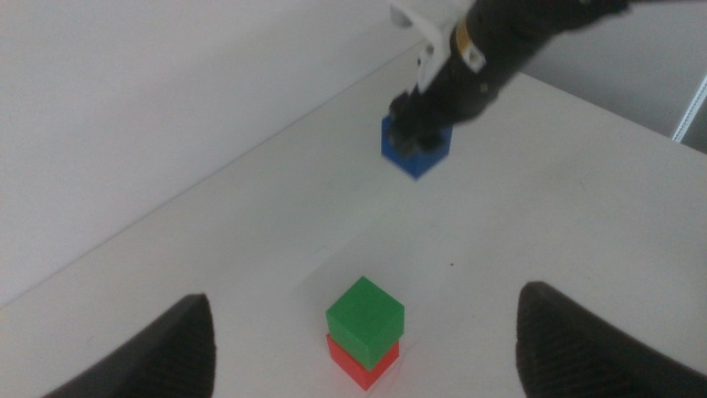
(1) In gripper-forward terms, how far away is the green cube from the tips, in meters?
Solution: about 0.258 m
